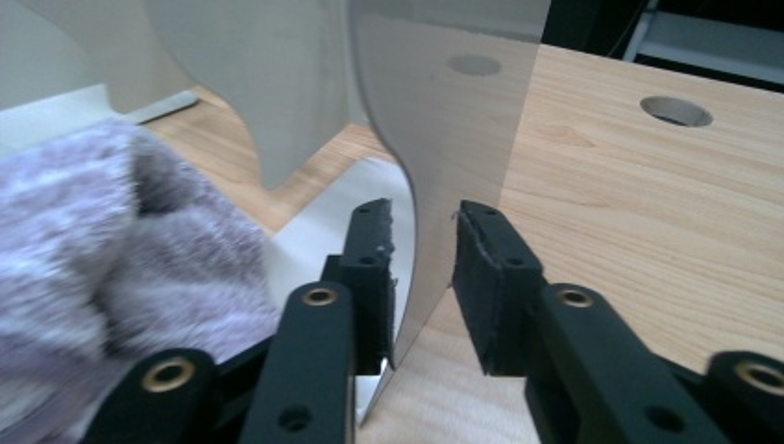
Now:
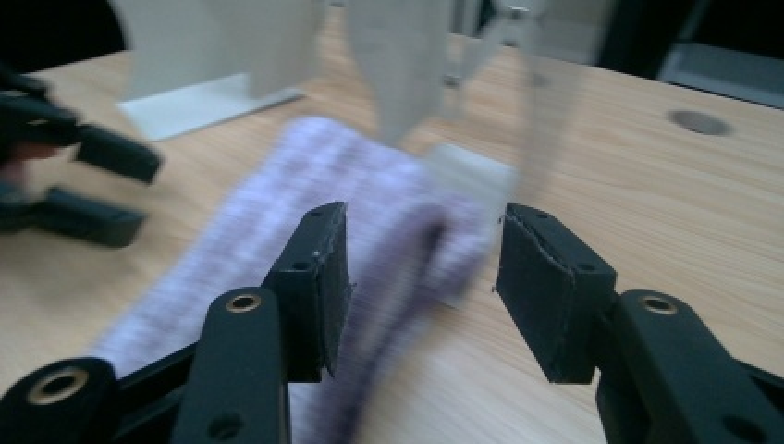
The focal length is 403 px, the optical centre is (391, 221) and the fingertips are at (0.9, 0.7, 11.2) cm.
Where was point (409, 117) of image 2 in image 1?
[300, 131]
